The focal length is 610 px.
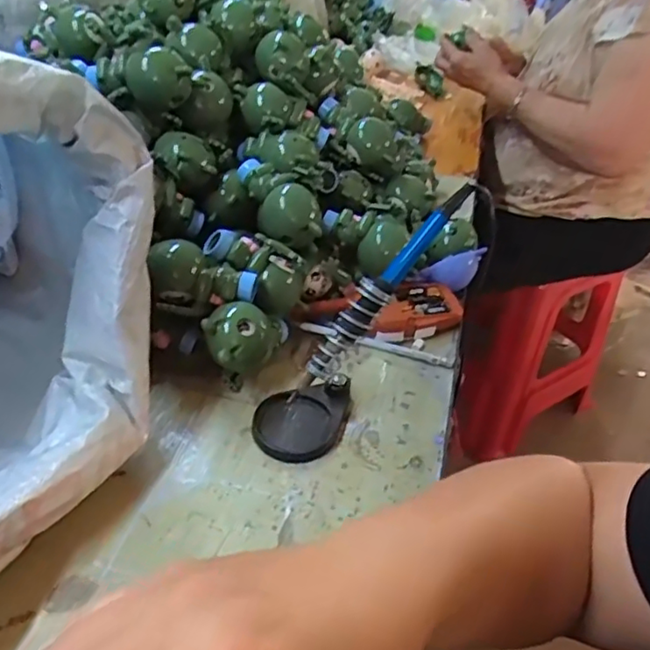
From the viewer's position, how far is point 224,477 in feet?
1.487

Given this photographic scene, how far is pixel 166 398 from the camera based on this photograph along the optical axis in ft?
1.707

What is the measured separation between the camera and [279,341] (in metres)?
0.563

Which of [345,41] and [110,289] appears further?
[345,41]

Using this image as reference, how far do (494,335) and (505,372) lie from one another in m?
0.110

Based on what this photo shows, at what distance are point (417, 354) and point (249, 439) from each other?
0.182 metres

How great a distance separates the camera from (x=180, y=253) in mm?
513

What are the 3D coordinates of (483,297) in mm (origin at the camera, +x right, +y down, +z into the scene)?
(280, -49, 1089)

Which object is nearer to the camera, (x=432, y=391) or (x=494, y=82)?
(x=432, y=391)

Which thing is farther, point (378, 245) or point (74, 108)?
point (378, 245)

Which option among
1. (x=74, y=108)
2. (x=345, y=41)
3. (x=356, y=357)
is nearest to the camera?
(x=74, y=108)

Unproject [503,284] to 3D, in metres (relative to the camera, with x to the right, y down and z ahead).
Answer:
(0.328, -0.075, 1.129)

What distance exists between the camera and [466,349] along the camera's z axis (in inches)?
46.78

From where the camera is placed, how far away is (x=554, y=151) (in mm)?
954

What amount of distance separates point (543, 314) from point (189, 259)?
2.680 feet

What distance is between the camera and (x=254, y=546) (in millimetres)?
418

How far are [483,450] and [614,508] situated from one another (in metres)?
1.014

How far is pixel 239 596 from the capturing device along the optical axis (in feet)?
0.543

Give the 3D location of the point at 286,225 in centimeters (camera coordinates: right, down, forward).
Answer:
(-3.5, -9.0, 55.6)

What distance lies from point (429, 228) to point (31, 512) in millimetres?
324

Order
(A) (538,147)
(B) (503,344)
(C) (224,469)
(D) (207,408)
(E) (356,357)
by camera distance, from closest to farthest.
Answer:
(C) (224,469) → (D) (207,408) → (E) (356,357) → (A) (538,147) → (B) (503,344)

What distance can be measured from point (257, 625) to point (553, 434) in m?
1.428

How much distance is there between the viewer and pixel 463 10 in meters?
1.595
